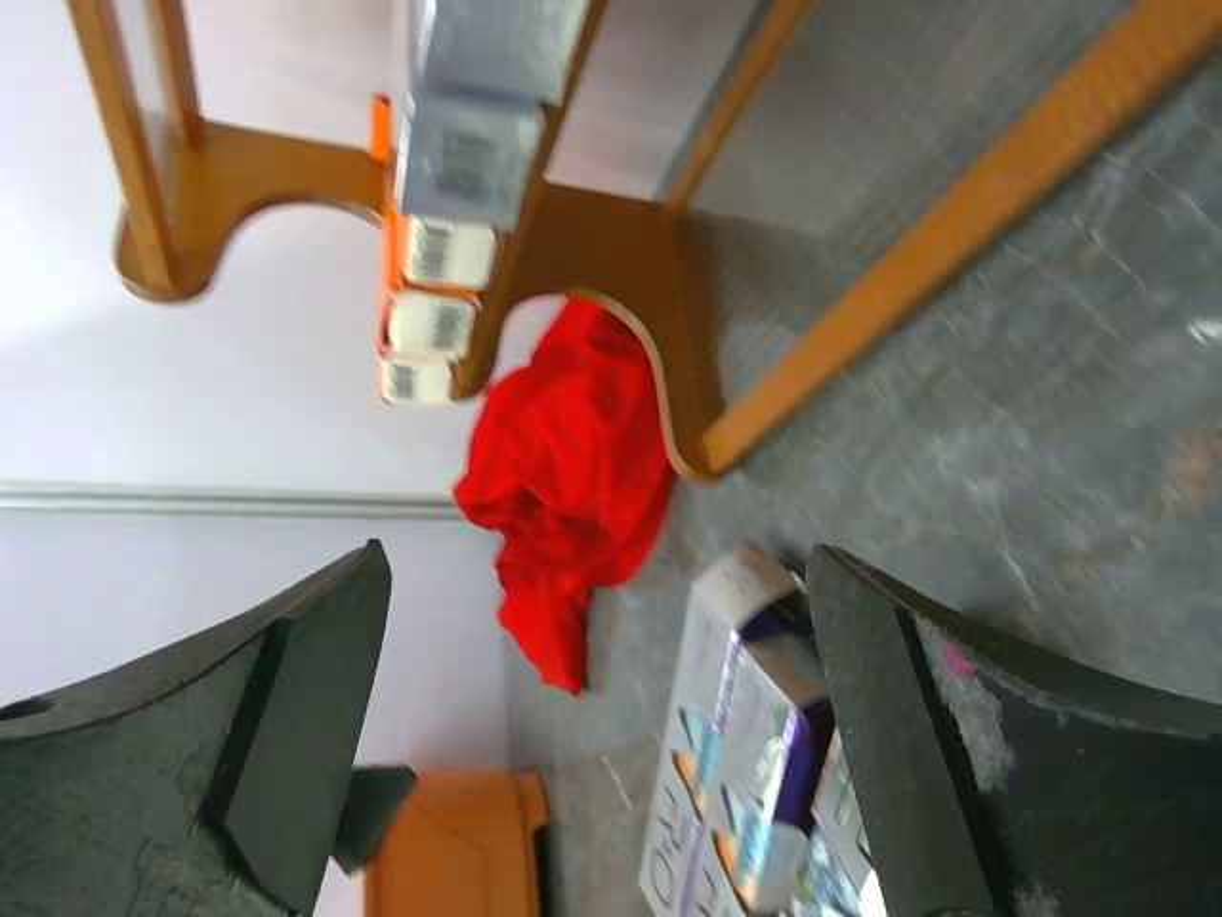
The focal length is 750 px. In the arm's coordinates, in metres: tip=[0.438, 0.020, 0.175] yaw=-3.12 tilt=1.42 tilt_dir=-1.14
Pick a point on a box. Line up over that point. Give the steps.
Box: pixel (493, 46)
Going straight down, the gripper lands at: (1149, 587)
Offset right in the picture ≈ -0.005 m
Offset up in the picture ≈ 0.125 m
Picture right, in the arm's axes = (cos(yaw), sin(yaw)) = (cos(-3.12), sin(-3.12)) = (-1.000, -0.022)
Picture up, in the arm's axes = (-sin(yaw), cos(yaw)) = (0.022, -1.000)
Move = offset right · picture right + offset up · picture up = -0.005 · (-1.000, -0.022) + 0.125 · (0.022, -1.000) = (0.008, -0.125) m
Target = tip + move = (0.438, 0.020) + (0.008, -0.125) = (0.446, -0.105) m
Distance to move = √(0.008² + (-0.125)²) = 0.125 m
Lined up before moving (within 0.02 m)? 0.125 ≥ 0.02, so no
